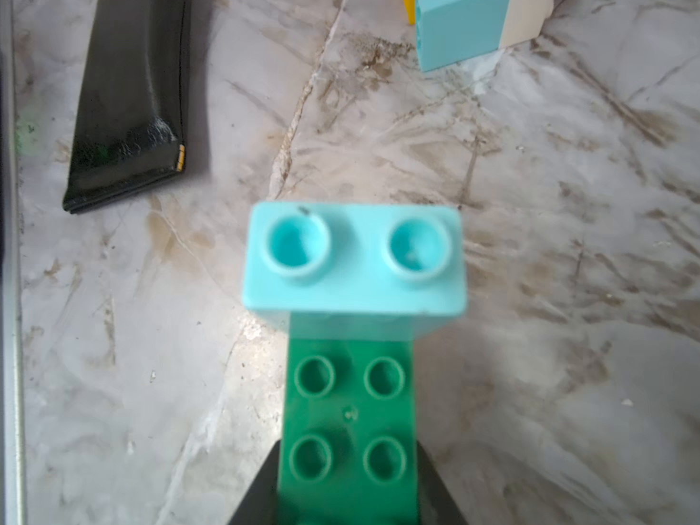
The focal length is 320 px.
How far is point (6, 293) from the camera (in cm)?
19.5
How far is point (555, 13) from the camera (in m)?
0.159
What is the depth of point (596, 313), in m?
0.124
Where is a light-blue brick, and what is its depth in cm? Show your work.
Pixel: (460, 18)
Edge pixels: (416, 30), (502, 30)
Size in the image = 502 - 416 = 86 px
Physical size: about 4.2 cm
Distance from the camera = focal length * physical size / size in the image = 320 * 4.2 / 86 = 15.6 cm
